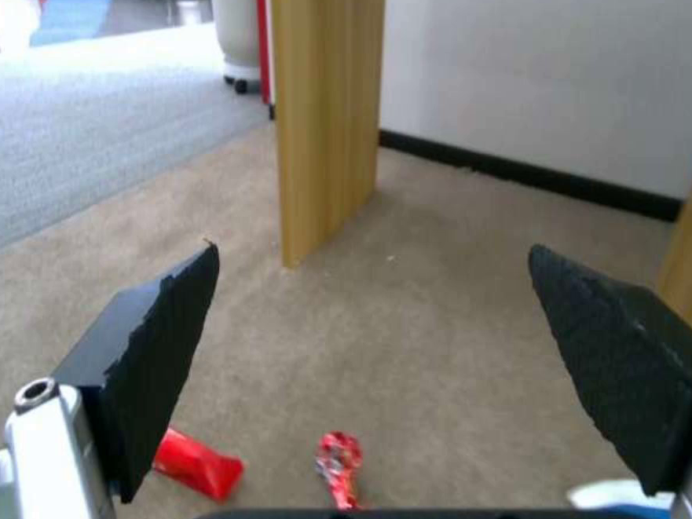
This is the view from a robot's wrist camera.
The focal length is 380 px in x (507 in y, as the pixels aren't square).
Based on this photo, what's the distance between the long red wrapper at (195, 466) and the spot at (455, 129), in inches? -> Around 38.8 inches.
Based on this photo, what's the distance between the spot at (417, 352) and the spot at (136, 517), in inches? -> Around 16.3 inches.
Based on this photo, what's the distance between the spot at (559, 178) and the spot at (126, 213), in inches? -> Around 44.6 inches.
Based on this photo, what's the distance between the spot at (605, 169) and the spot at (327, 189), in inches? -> Around 28.9 inches.
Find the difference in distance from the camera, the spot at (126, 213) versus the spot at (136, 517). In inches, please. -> Around 19.6 inches.
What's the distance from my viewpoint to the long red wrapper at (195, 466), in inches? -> Around 17.0 inches.
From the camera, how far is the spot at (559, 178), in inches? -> Around 40.3 inches.
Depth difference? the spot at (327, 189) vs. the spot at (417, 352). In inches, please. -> Around 8.5 inches.
